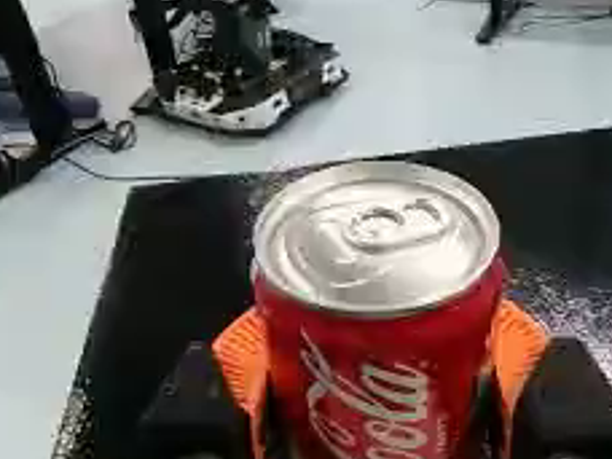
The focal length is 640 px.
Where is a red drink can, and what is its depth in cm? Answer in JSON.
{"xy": [379, 438], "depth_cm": 15.1}
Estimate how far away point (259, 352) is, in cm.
16.2
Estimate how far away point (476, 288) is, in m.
0.14
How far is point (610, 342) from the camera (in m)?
0.30
